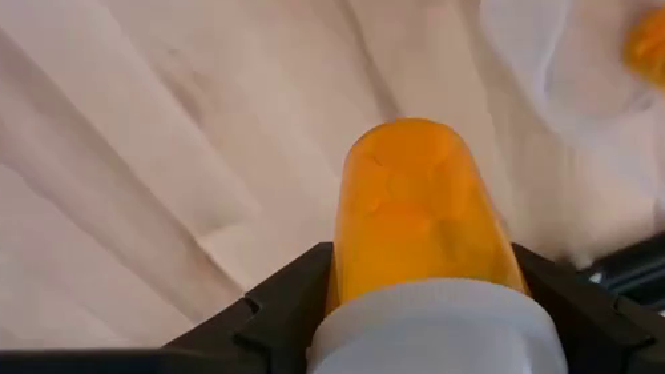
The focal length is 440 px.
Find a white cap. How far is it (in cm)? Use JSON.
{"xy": [439, 349], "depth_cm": 7.0}
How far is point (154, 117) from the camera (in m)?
0.214
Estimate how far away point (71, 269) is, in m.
0.257
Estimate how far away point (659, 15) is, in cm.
21.4
